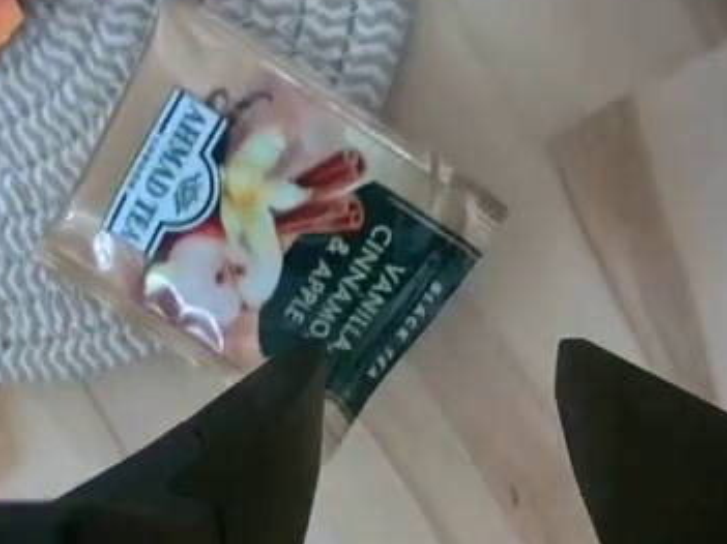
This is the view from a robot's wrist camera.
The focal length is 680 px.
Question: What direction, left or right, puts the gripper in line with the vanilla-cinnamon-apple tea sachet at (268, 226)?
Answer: From what I can see, left.

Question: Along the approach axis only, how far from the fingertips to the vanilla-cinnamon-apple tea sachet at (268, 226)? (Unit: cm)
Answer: Looks like 2.9 centimetres.

